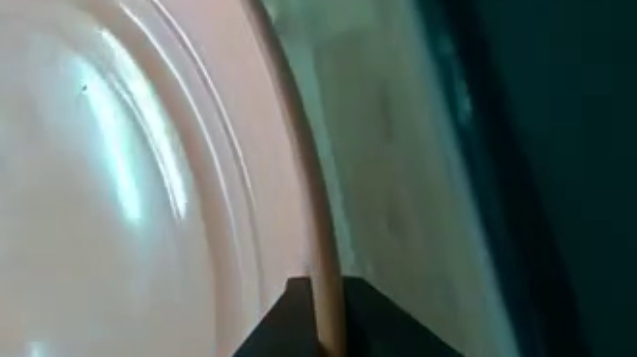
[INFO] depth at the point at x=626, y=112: 0.23 m
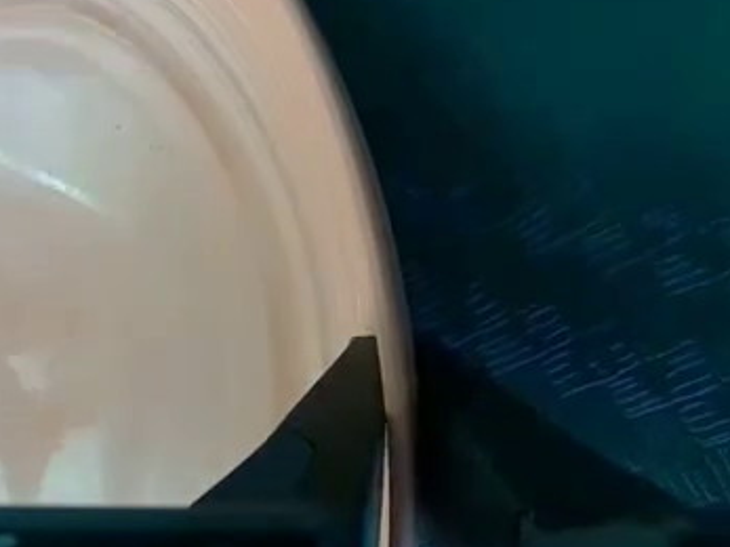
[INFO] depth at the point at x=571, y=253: 0.12 m
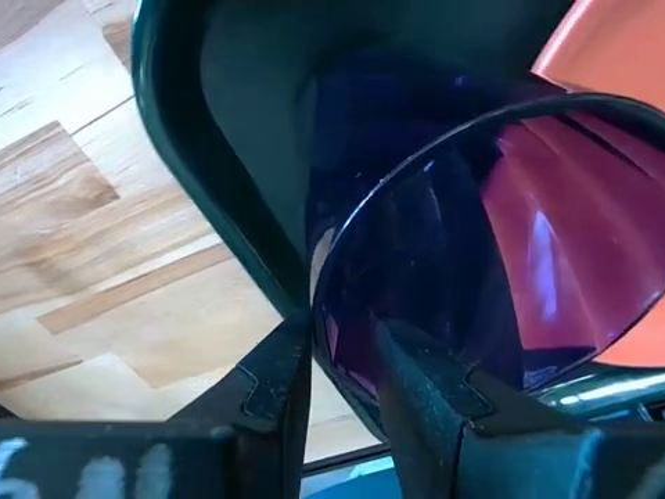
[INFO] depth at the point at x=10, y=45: 0.17 m
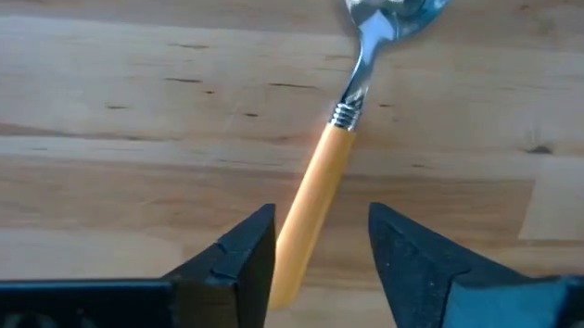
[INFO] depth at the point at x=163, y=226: 0.14 m
